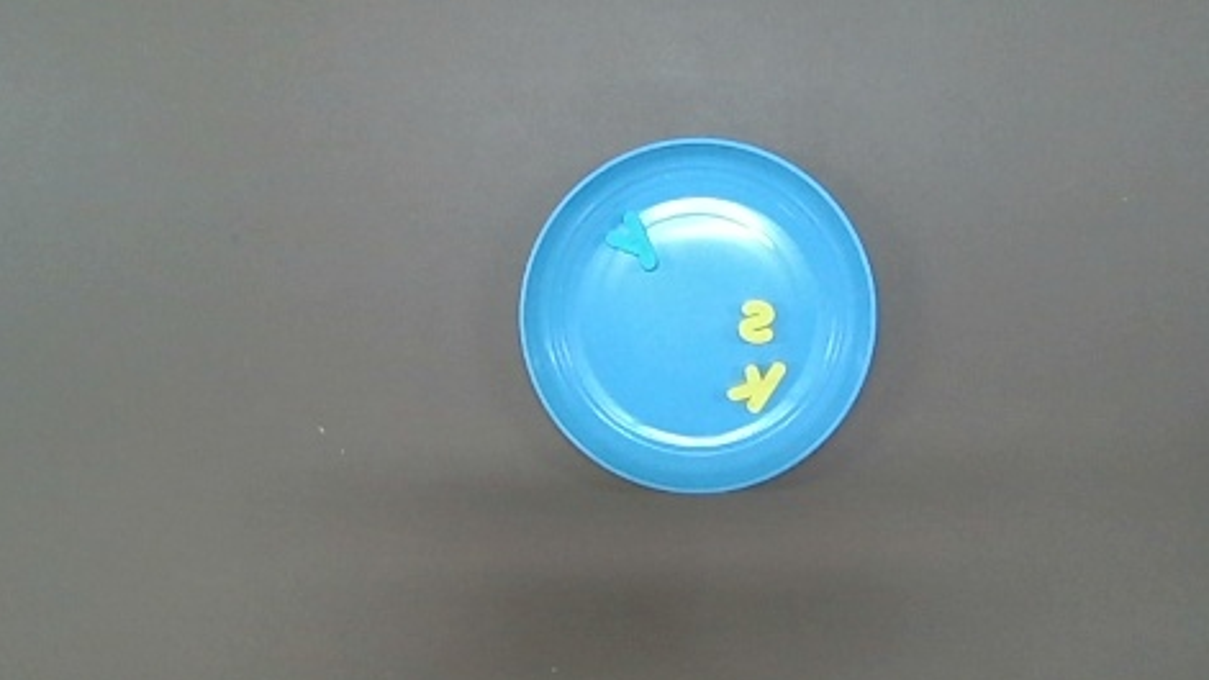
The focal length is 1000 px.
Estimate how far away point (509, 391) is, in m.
0.587
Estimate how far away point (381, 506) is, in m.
0.599
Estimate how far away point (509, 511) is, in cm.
59.5
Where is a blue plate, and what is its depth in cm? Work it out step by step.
Pixel: (696, 283)
Opposite edges: (539, 395), (856, 237)
Apparent size = √((856 - 539)² + (395 - 237)²) = 354 px
Physical size ≈ 19.6 cm
Depth = focal length · physical size / apparent size = 1000 · 19.6 / 354 = 55.4 cm
